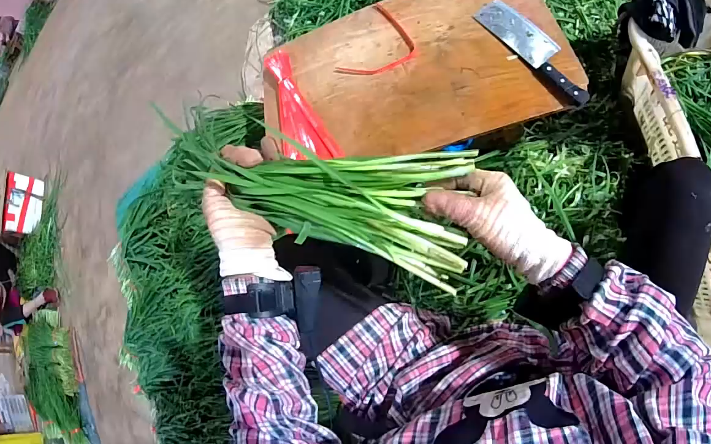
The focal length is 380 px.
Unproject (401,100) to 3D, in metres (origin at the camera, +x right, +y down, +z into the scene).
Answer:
(0.078, -0.210, 0.623)

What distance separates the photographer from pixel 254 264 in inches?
14.49

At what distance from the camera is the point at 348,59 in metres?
0.689

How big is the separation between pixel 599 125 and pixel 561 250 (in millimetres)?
541

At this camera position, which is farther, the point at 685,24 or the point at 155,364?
the point at 155,364

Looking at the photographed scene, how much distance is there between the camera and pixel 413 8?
65.8 cm

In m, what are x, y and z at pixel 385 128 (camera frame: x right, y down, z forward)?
(0.049, -0.158, 0.625)

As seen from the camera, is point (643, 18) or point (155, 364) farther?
point (155, 364)

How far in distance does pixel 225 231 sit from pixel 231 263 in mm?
33

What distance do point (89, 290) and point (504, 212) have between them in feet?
5.773

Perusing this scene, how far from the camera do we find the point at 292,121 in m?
0.692

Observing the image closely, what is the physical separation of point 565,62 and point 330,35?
47.0cm

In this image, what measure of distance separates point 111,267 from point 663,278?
5.630 feet

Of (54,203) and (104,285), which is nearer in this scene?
(104,285)

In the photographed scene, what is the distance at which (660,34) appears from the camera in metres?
0.393

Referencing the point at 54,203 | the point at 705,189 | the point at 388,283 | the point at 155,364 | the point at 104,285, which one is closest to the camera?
the point at 705,189

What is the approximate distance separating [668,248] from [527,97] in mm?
342

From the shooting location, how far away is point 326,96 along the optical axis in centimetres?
68.6

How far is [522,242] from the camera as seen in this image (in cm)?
30.5

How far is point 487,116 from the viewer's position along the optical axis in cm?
56.1

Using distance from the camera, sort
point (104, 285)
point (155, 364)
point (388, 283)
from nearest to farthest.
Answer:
1. point (388, 283)
2. point (155, 364)
3. point (104, 285)

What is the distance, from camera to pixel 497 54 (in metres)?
0.575

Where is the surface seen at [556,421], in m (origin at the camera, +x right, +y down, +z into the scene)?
(0.144, 0.155, 0.225)
